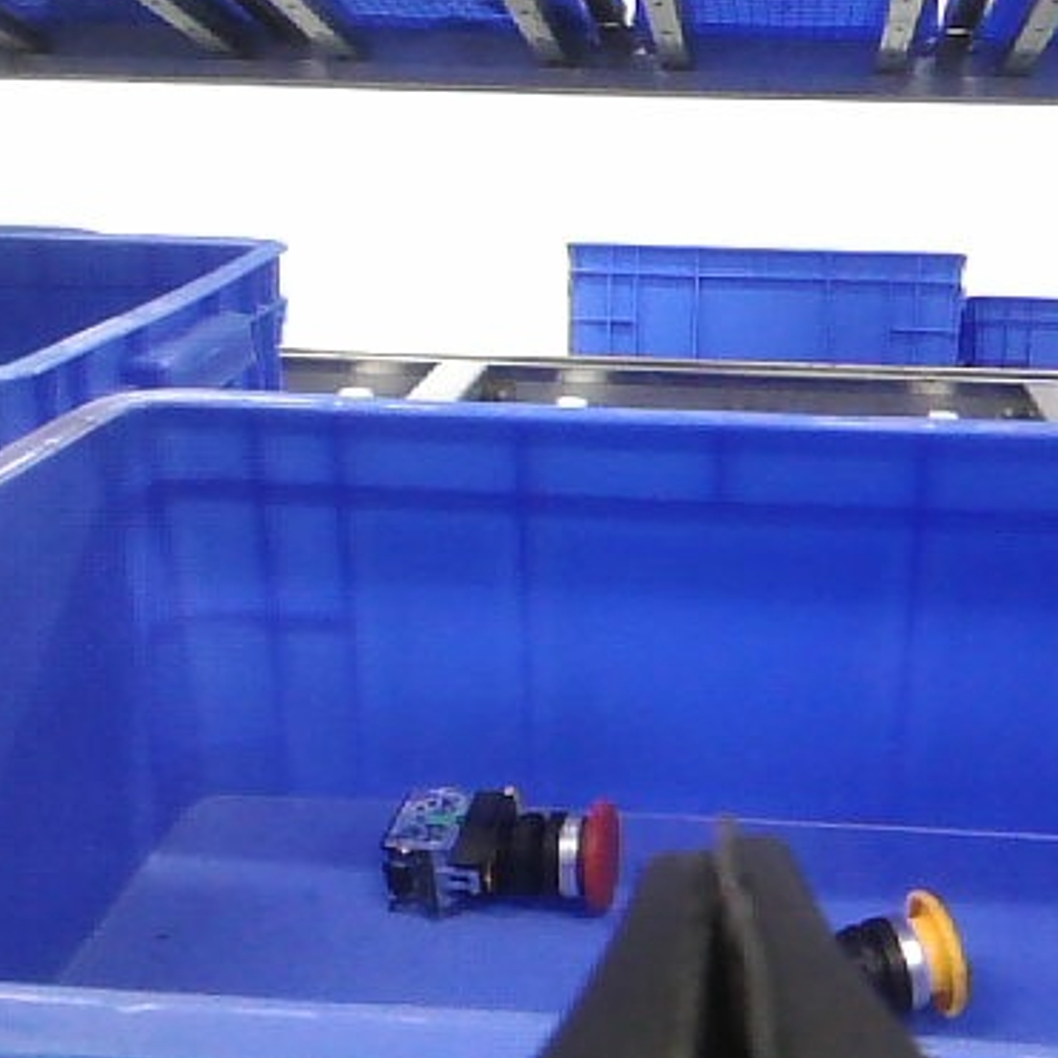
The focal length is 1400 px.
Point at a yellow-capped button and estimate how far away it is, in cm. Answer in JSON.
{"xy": [908, 959], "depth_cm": 42.5}
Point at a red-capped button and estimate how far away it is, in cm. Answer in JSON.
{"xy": [503, 854], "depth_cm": 48.0}
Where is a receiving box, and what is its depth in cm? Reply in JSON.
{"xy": [414, 1030], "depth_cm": 19.7}
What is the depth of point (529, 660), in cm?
51.4
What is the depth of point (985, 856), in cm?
51.7
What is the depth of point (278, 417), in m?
0.487
